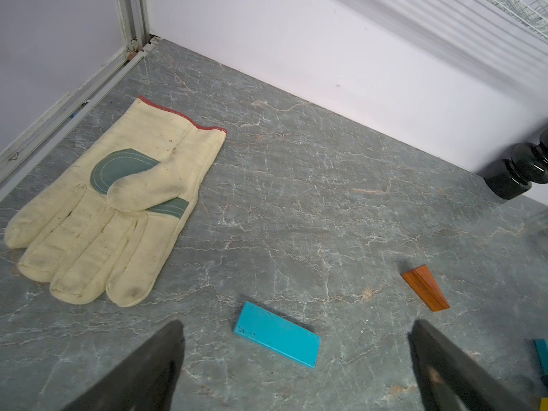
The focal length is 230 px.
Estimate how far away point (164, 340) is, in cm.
8.4
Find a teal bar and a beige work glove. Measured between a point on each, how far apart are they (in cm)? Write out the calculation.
Teal bar: at (261, 326), depth: about 23.8 cm
Beige work glove: at (99, 228), depth: about 23.1 cm
Gap across the image: about 18.7 cm
Depth gap = 23.8 - 23.1 = 0.7 cm
Straight-line distance = sqrt(gap across the image^2 + depth gap^2) = sqrt(18.7^2 + 0.7^2) = 18.7 cm
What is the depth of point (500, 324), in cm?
37.0
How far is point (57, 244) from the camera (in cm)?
21.4
